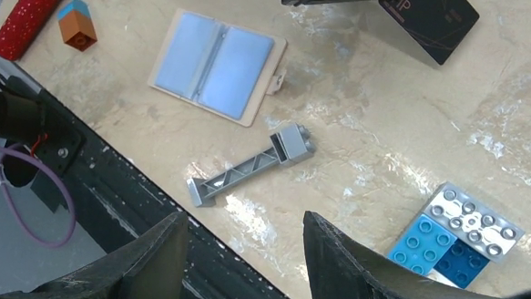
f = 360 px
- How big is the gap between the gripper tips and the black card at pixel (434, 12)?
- About 0.274 m from the black card at pixel (434, 12).
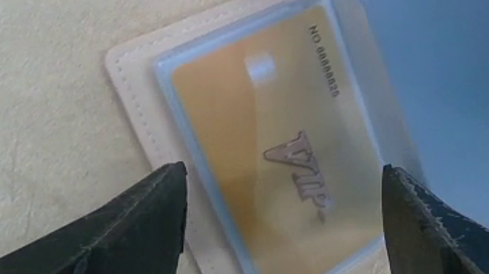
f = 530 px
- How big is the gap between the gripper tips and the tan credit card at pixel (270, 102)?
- About 0.031 m from the tan credit card at pixel (270, 102).
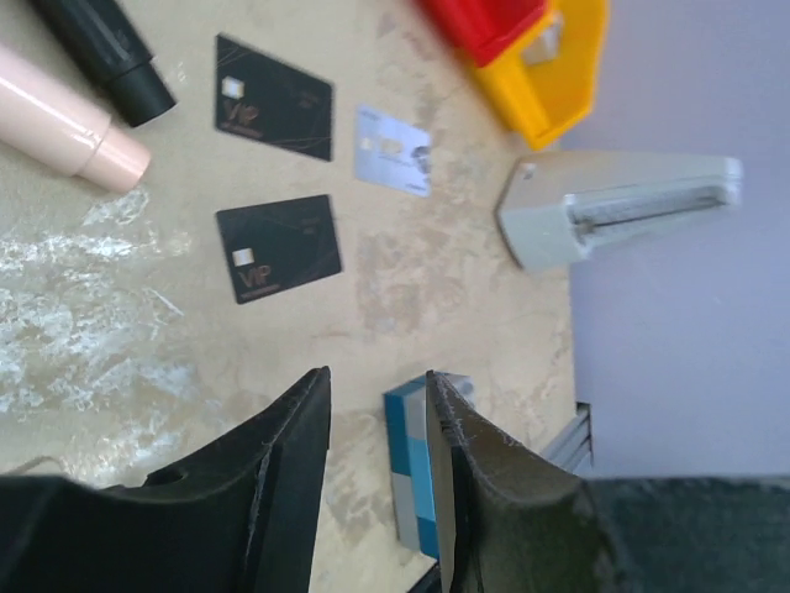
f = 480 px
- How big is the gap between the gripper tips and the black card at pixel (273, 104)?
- About 0.212 m from the black card at pixel (273, 104).
